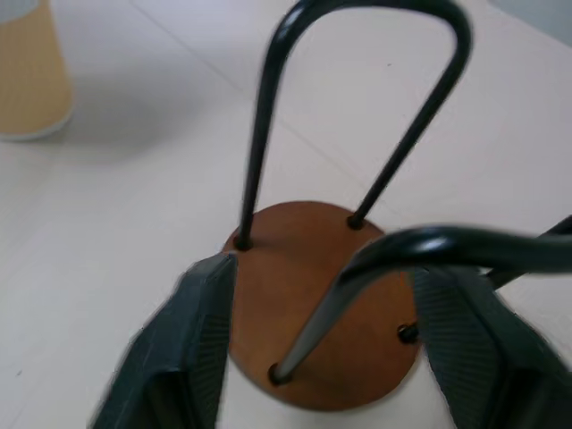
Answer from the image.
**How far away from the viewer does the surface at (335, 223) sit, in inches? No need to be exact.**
Estimated at 8 in.

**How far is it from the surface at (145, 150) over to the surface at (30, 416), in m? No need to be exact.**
Straight line: 0.14 m.

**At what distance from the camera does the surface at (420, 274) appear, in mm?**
It's roughly 93 mm from the lens.

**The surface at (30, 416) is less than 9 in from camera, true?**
Yes.

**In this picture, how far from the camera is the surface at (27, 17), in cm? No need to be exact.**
15 cm or so.

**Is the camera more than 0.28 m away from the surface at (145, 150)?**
No.

